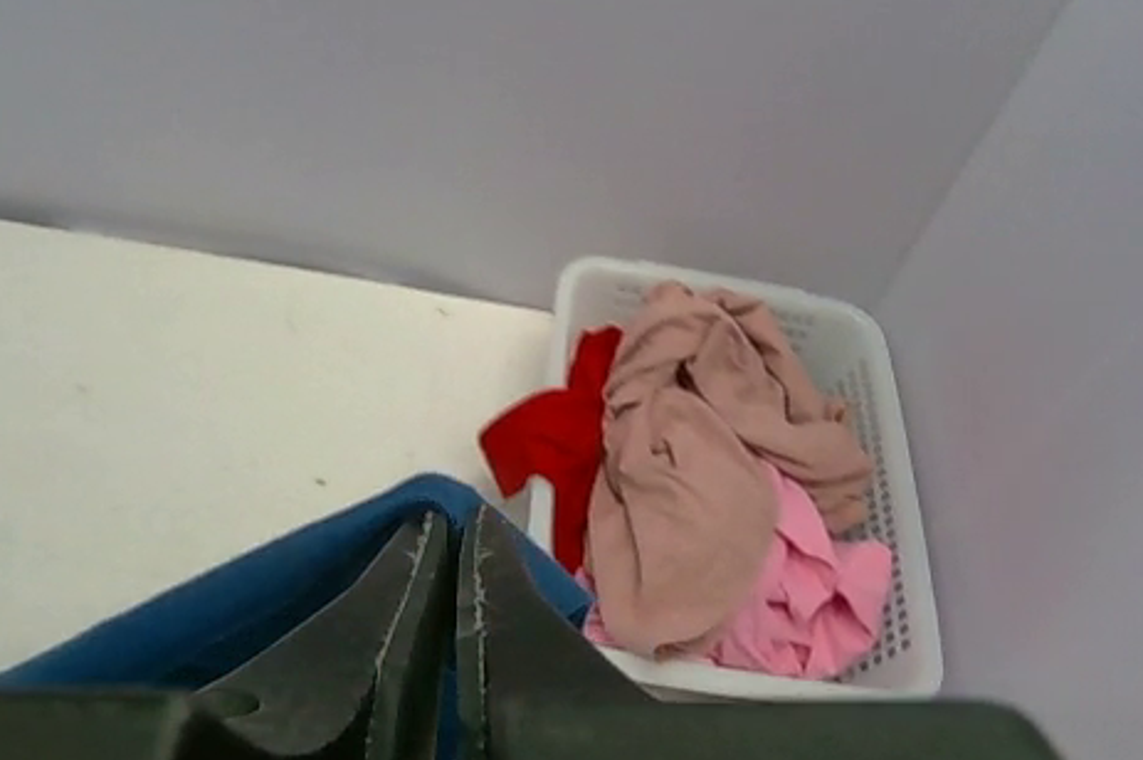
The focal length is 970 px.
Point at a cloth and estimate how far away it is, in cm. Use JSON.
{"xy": [238, 603], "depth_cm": 17.3}
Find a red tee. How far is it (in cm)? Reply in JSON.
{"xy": [546, 442], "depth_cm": 64.8}
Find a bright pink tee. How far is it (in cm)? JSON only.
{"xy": [806, 603], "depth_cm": 63.1}
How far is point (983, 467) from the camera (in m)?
0.62
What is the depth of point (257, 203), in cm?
82.8
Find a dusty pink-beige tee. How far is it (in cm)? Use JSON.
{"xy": [707, 467], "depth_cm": 64.7}
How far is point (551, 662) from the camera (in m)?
0.09
